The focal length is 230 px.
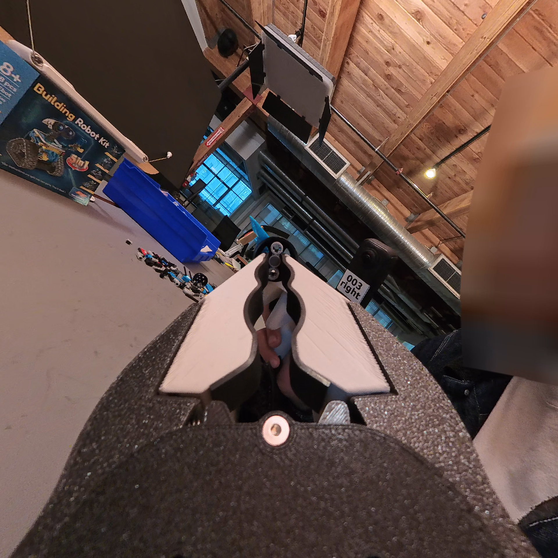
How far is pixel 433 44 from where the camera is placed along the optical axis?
2194 millimetres

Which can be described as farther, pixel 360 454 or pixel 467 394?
pixel 467 394

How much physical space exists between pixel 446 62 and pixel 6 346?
11.301 feet

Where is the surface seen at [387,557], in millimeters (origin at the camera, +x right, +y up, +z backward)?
(17, -44, -37)

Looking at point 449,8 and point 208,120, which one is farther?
point 449,8

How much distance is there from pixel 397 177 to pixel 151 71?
423.7cm

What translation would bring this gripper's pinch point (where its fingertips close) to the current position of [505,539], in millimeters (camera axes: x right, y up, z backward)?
(39, -60, 112)

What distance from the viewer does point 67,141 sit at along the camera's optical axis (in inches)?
13.77

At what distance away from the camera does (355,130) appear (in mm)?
2977

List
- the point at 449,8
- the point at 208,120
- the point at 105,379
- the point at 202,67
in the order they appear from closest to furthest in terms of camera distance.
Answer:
the point at 105,379 → the point at 202,67 → the point at 208,120 → the point at 449,8

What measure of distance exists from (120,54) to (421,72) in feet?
10.65

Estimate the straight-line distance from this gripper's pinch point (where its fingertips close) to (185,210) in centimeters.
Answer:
74.0

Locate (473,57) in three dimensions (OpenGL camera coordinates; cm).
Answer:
(143.1, 162.9, -171.9)

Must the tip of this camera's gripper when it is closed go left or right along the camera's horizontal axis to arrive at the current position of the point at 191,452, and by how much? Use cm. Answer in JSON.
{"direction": "left", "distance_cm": 1.8}

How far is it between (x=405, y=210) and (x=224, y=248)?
332.4 centimetres

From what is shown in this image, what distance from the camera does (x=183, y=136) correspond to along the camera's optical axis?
1.844ft

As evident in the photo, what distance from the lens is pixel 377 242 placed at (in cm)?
27.6

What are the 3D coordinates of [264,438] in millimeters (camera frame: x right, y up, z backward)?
(-3, -34, -51)

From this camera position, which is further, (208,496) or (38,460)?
(38,460)

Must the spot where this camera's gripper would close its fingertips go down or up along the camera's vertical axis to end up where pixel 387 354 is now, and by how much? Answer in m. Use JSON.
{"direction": "down", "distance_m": 0.038}

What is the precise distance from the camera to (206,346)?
0.249 feet

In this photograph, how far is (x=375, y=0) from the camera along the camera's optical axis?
2277mm

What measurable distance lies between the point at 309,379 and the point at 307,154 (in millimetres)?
4179

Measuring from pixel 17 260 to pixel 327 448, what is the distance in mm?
289

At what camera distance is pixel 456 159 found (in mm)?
2869

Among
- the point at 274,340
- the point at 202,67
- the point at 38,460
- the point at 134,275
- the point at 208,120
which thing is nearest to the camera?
the point at 38,460

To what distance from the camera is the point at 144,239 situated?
543mm
